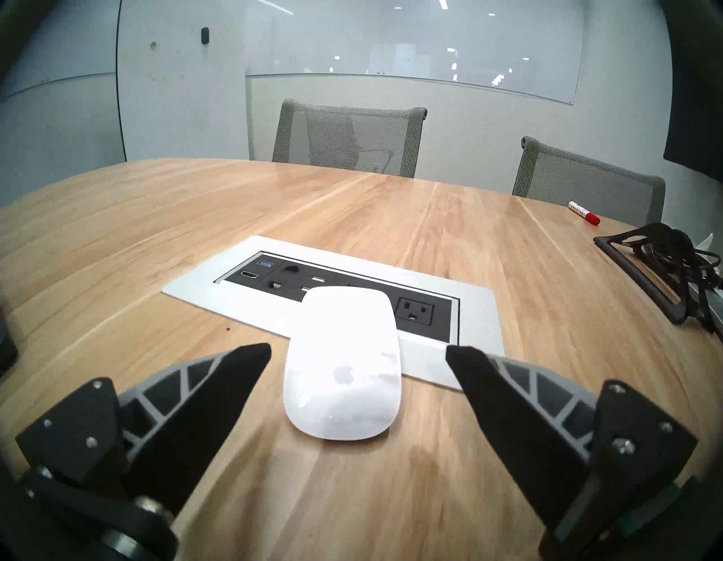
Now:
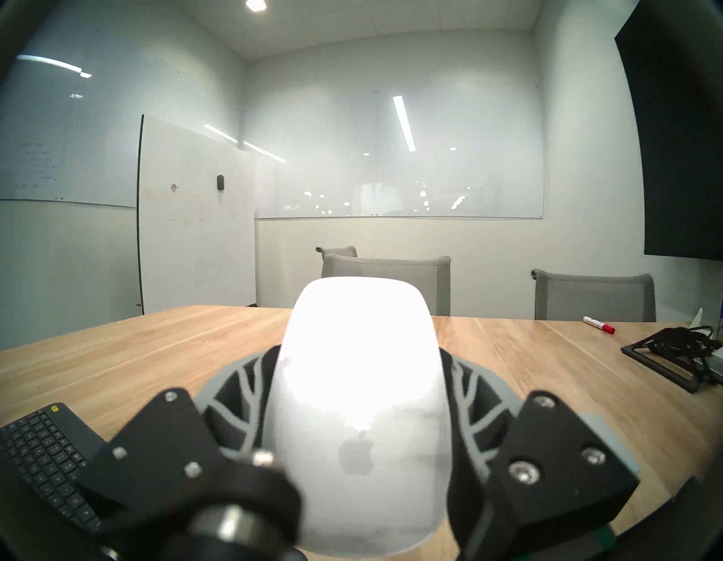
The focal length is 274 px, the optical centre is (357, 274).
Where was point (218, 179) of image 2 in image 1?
[202, 32]
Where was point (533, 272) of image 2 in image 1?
[524, 139]
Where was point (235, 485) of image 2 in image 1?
on the gripper
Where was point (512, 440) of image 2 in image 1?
on the gripper
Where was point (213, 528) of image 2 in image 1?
on the gripper
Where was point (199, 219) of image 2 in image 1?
[182, 77]
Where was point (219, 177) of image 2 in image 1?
[204, 29]
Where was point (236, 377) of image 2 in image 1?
on the gripper
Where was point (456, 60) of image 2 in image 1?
out of view
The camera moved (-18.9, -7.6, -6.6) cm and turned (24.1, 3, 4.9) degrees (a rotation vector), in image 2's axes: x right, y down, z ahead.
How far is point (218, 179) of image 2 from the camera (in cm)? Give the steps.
Match in image 1: (202, 32)
Lens distortion: too large to triangulate
Estimated depth ≈ 222.9 cm
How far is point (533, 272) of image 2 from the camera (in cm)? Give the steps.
Match in image 1: (524, 139)
Lens distortion: too large to triangulate
Estimated depth ≈ 83.3 cm
